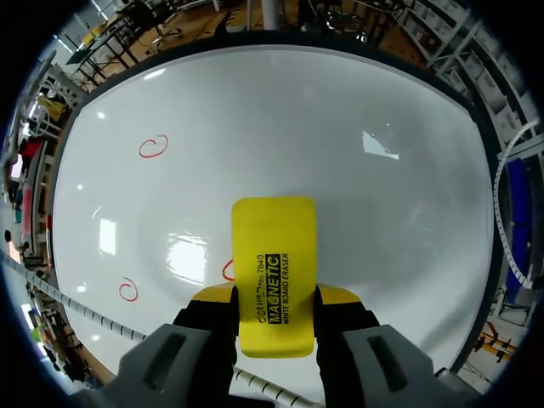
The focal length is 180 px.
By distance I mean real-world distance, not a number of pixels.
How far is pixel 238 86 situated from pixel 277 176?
0.361ft

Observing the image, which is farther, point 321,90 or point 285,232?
point 321,90

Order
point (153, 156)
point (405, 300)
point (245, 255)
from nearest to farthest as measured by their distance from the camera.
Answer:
point (245, 255) → point (405, 300) → point (153, 156)

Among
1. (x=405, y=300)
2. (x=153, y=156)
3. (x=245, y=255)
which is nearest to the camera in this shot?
(x=245, y=255)

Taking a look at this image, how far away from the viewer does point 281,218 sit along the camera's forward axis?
93 millimetres

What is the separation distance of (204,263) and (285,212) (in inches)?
3.52

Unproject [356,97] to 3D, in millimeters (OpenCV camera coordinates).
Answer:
(84, -116, 148)

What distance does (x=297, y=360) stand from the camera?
124 millimetres

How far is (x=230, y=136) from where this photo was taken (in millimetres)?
147

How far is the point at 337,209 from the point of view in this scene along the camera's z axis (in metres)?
0.137

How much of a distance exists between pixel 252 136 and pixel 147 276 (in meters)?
0.171

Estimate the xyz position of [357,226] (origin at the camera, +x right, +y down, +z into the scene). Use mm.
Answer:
(66, 15, 136)

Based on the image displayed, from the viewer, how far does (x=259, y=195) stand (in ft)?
0.461

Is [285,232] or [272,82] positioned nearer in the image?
[285,232]

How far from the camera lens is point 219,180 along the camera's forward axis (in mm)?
143

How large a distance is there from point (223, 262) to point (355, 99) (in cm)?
20.0

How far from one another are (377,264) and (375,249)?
0.56 inches

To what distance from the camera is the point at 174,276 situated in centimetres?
13.6

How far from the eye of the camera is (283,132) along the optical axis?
145 millimetres

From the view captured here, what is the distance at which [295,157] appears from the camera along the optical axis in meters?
0.143

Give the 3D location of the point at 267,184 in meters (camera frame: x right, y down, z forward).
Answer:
(-0.007, -0.019, 0.141)

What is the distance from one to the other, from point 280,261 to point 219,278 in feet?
0.243
